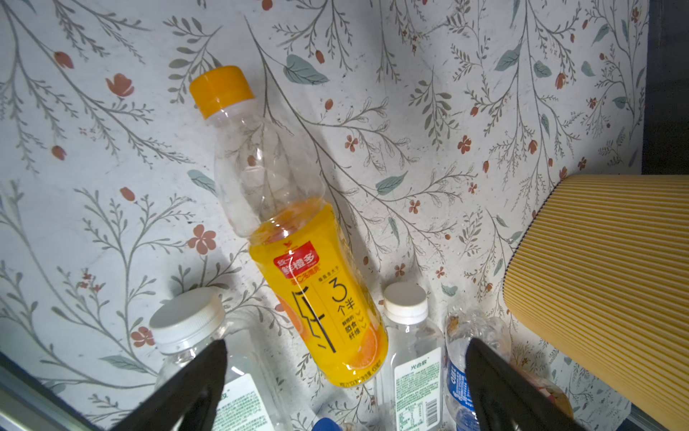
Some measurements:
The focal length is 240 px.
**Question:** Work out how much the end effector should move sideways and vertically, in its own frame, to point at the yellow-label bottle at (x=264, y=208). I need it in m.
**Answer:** 0.046 metres to the left, 0.027 metres up

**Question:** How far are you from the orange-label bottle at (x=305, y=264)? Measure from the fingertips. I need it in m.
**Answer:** Approx. 0.059 metres

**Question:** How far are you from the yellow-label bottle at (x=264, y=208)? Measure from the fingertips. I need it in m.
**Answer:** Approx. 0.087 metres

